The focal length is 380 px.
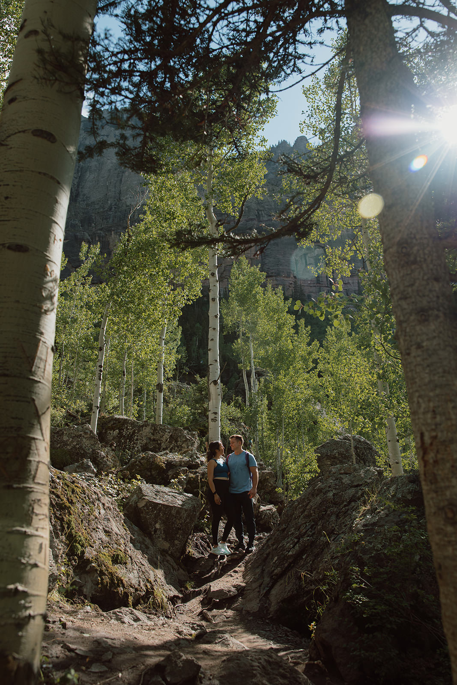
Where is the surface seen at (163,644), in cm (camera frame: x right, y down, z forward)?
(-48, 224, 282)

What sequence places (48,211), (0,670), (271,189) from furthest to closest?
1. (271,189)
2. (48,211)
3. (0,670)

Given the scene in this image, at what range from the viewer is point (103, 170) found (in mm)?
63406

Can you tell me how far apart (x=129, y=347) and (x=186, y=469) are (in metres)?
11.5

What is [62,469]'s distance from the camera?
7.67 meters

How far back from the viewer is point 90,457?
346 inches

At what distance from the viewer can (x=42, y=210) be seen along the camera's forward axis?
200 centimetres

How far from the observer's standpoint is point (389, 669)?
262 cm

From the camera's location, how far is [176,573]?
5191 millimetres

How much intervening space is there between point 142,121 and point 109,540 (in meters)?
4.22

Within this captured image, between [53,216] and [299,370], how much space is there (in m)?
21.1

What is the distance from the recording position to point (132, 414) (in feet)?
70.2

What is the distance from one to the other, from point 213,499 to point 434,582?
3.27 m

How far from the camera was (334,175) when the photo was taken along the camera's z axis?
4363mm

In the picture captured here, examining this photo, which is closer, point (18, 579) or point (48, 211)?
point (18, 579)

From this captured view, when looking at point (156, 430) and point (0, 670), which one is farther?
point (156, 430)

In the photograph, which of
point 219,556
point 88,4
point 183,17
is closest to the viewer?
point 88,4

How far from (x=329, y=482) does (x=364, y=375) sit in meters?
5.85

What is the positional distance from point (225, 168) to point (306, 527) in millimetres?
10038

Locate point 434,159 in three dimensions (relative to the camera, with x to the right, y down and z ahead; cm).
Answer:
(141, -126, 262)

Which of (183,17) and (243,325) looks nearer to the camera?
(183,17)

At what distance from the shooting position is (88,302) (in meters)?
20.7

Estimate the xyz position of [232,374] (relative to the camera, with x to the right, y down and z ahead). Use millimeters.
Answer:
(523, 3949, 46594)
